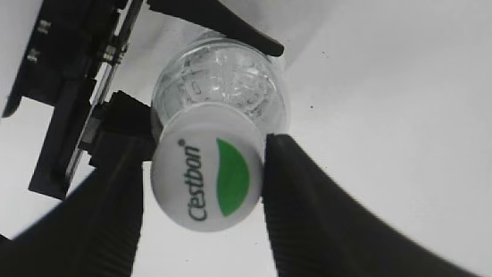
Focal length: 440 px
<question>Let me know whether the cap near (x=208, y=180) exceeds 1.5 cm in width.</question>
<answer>yes</answer>
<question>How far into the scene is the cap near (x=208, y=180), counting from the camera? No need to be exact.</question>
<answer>I'd say 11 cm.</answer>
